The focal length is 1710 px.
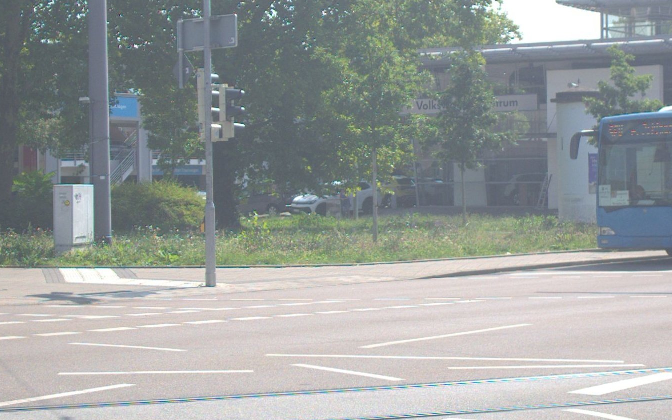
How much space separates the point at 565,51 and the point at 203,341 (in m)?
61.8

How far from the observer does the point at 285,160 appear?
177 feet

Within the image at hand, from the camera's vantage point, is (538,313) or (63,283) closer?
(538,313)

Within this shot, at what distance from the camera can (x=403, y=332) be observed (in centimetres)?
1668

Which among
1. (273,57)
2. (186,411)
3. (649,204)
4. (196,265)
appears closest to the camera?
(186,411)

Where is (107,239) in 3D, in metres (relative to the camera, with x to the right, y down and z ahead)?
(-4.24, 0.54, 31.74)

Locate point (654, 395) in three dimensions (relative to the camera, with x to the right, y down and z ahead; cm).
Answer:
(223, 129, 1209)

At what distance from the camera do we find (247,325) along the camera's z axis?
714 inches

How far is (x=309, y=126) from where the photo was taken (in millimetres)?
55371

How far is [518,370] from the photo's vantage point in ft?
44.8

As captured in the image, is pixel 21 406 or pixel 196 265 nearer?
pixel 21 406

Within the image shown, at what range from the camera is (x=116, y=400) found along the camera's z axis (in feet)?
39.0

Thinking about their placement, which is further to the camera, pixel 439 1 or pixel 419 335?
pixel 439 1

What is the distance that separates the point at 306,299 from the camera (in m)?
23.0

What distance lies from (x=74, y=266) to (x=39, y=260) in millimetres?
1247

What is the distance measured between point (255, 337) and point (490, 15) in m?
37.6

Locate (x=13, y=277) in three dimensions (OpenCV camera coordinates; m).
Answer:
(-5.13, 1.06, 27.18)

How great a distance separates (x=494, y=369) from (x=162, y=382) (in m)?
2.70

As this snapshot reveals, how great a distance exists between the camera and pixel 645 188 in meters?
32.9

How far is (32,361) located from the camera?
1426 cm

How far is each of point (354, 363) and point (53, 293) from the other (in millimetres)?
11144

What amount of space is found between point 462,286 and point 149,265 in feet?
20.9

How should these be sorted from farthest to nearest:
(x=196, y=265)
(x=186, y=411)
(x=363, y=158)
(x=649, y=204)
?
(x=363, y=158) > (x=649, y=204) > (x=196, y=265) > (x=186, y=411)
